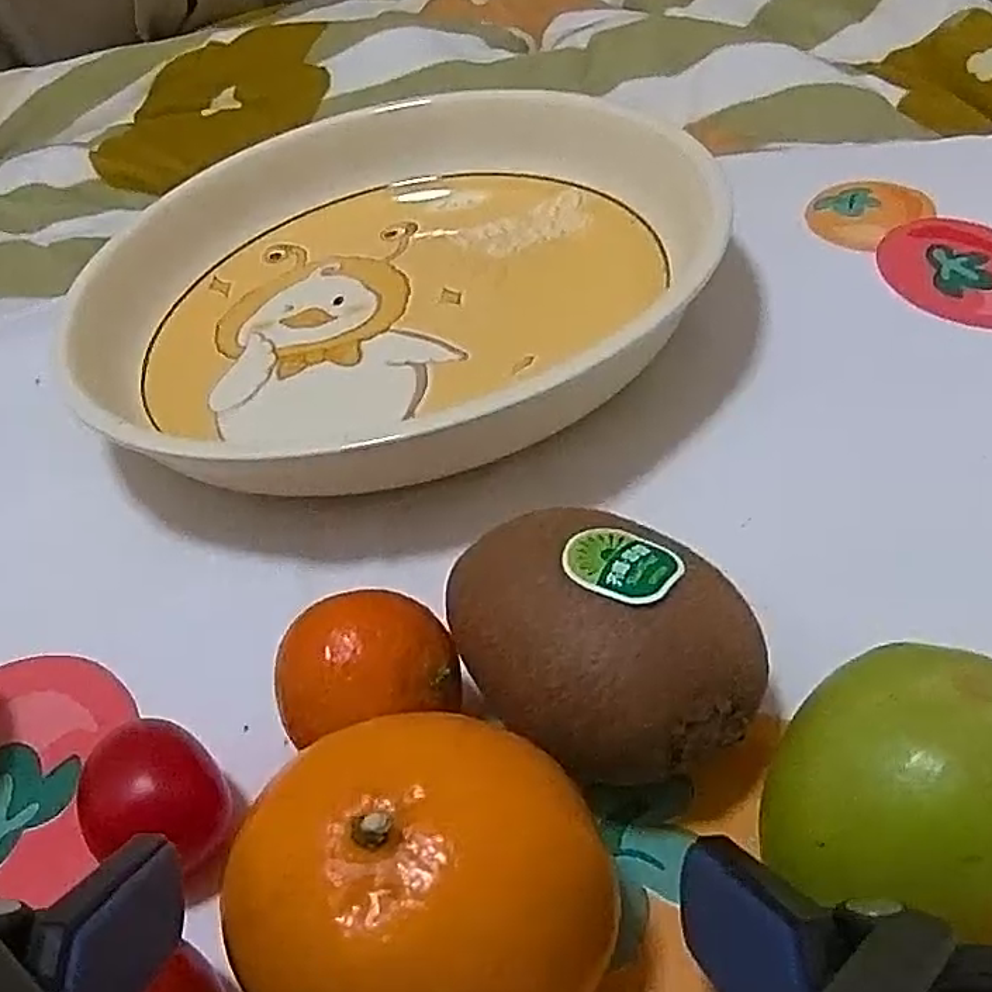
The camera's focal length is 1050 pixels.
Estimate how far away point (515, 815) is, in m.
0.146
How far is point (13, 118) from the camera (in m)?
1.078
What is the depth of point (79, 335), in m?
0.295
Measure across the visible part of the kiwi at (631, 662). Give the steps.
Physical size ~ 6.1 cm
Endpoints: (473, 543), (737, 742)
Size in pixels = sqrt((737 - 473)**2 + (742 - 543)**2) = 331 px
